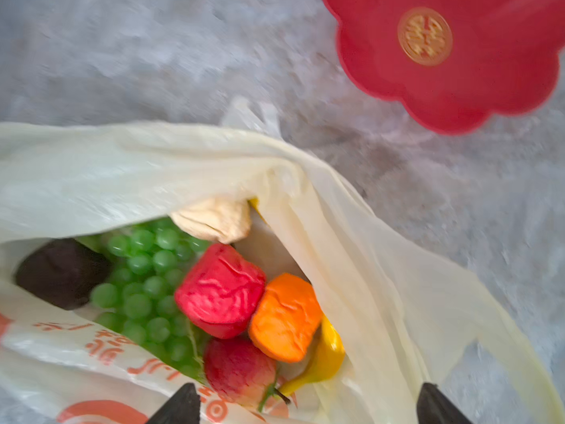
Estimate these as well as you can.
In the pointing direction, the distance still to close between the jaws and the wrinkled red fruit at pixel column 241, row 371 is 91 mm.
To reach the wrinkled red fruit at pixel column 241, row 371, the hand has to go left.
